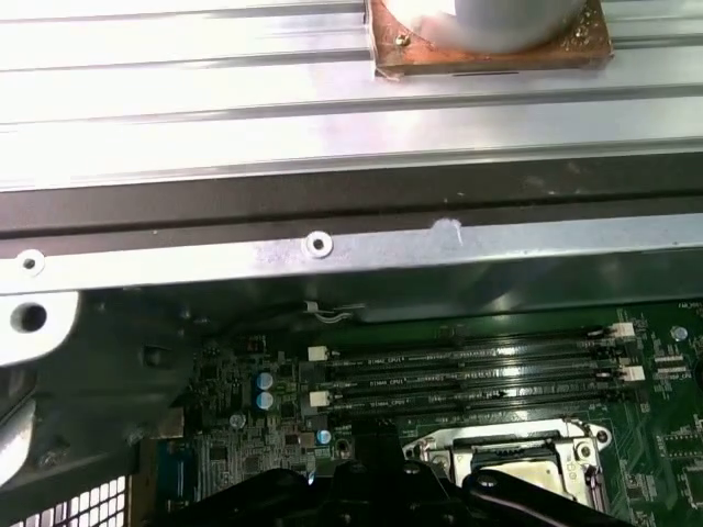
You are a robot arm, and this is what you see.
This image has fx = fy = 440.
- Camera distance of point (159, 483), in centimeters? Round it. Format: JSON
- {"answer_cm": 19}
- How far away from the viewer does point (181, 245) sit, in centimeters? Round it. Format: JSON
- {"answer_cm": 8}
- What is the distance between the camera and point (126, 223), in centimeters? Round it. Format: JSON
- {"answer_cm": 8}
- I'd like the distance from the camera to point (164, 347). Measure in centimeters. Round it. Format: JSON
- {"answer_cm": 14}
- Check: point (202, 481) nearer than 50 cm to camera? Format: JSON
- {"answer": true}
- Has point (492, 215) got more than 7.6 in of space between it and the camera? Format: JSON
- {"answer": false}
